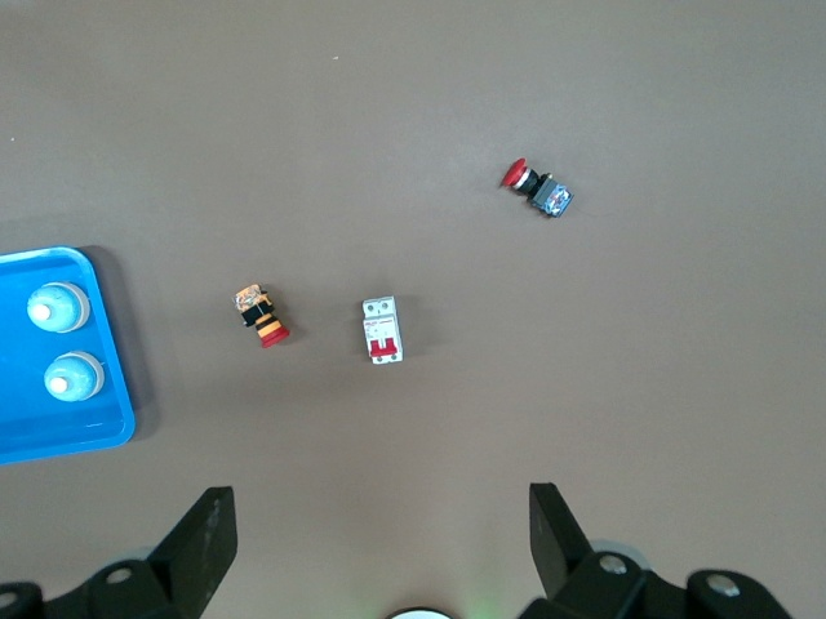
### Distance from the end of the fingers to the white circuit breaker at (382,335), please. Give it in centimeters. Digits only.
41.7

